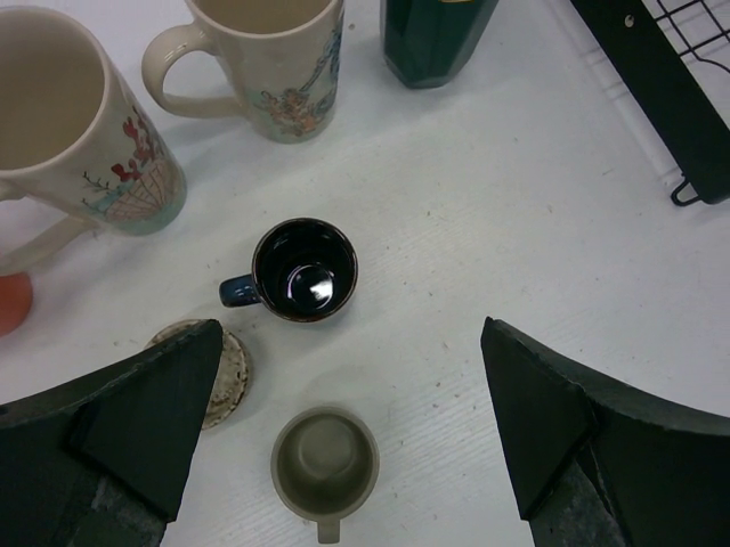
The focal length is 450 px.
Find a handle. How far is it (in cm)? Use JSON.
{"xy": [236, 293], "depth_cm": 26.9}
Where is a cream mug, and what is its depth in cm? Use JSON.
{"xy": [275, 48], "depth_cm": 23.7}
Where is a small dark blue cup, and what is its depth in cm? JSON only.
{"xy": [302, 276], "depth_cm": 33.4}
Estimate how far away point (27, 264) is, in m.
0.265
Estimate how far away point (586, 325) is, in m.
0.346
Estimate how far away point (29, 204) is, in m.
0.340
